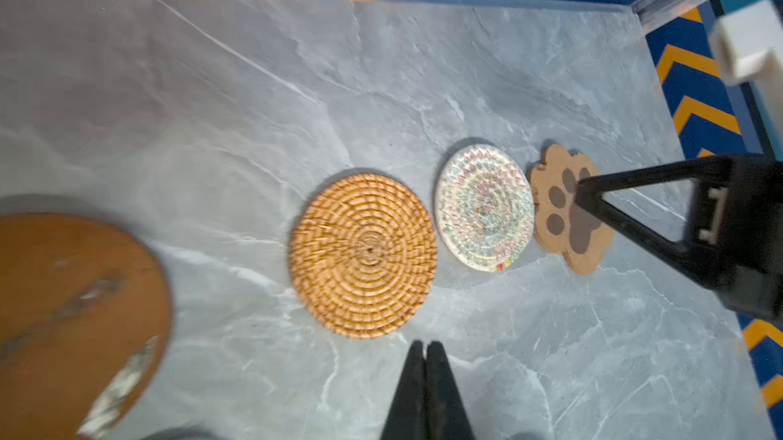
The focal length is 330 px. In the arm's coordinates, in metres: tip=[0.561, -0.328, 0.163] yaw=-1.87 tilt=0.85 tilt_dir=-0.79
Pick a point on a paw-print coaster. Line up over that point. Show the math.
Paw-print coaster: pixel (570, 231)
Where the gripper would land: (323, 311)
Offset right in the image ≈ 0.238 m
Offset up in the image ≈ 0.056 m
Image right, in the arm's axes = (cos(yaw), sin(yaw)) = (cos(-1.87), sin(-1.87)) = (-0.295, -0.956)
Image up, in the arm's axes = (-sin(yaw), cos(yaw)) = (0.956, -0.295)
Move = offset right * image right + offset up * image up = 0.238 * (-0.295, -0.956) + 0.056 * (0.956, -0.295) = (-0.017, -0.244) m
Target = tip + move = (0.561, -0.328) + (-0.017, -0.244) = (0.544, -0.572) m
Length of the move = sqrt((-0.017)^2 + (-0.244)^2) = 0.245 m
Already lined up (within 0.02 m)? 0.245 >= 0.02, so no
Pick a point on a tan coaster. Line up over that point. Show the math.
Tan coaster: pixel (362, 251)
Where the gripper would land: (323, 311)
Offset right in the image ≈ 0.025 m
Offset up in the image ≈ 0.036 m
Image right, in the arm's axes = (cos(yaw), sin(yaw)) = (cos(-1.87), sin(-1.87)) = (-0.295, -0.956)
Image up, in the arm's axes = (-sin(yaw), cos(yaw)) = (0.956, -0.295)
Move = offset right * image right + offset up * image up = 0.025 * (-0.295, -0.956) + 0.036 * (0.956, -0.295) = (0.027, -0.035) m
Target = tip + move = (0.561, -0.328) + (0.027, -0.035) = (0.588, -0.363) m
Length of the move = sqrt(0.027^2 + (-0.035)^2) = 0.044 m
Already lined up (within 0.02 m)? 0.044 >= 0.02, so no
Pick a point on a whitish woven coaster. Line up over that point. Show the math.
Whitish woven coaster: pixel (482, 190)
Where the gripper would land: (323, 311)
Offset right in the image ≈ 0.131 m
Offset up in the image ≈ 0.085 m
Image right, in the arm's axes = (cos(yaw), sin(yaw)) = (cos(-1.87), sin(-1.87)) = (-0.295, -0.956)
Image up, in the arm's axes = (-sin(yaw), cos(yaw)) = (0.956, -0.295)
Move = offset right * image right + offset up * image up = 0.131 * (-0.295, -0.956) + 0.085 * (0.956, -0.295) = (0.043, -0.150) m
Target = tip + move = (0.561, -0.328) + (0.043, -0.150) = (0.604, -0.478) m
Length of the move = sqrt(0.043^2 + (-0.150)^2) = 0.156 m
Already lined up (within 0.02 m)? 0.156 >= 0.02, so no
